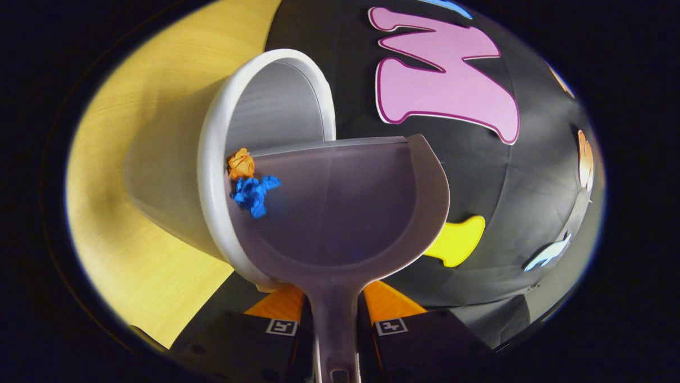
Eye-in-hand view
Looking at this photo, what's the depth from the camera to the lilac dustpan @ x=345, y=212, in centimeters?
Approx. 15.7 centimeters.

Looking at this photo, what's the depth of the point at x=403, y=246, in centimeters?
Approx. 13.5 centimeters.

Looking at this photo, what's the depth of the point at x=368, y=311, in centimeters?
Approx. 7.8 centimeters.

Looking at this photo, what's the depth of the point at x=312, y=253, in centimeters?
Approx. 14.5 centimeters.

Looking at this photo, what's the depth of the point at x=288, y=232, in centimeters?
Approx. 15.1 centimeters.

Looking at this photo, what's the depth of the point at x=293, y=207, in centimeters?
Approx. 15.9 centimeters.

